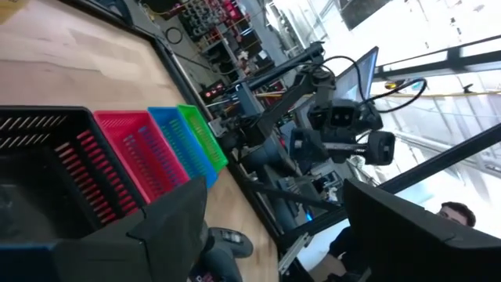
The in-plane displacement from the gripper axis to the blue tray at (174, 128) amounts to 16cm left and 8cm down.
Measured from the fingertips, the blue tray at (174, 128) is 39cm away.
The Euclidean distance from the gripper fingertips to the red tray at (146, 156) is 31cm.
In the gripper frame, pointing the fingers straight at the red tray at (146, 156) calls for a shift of 17cm left and 9cm down.
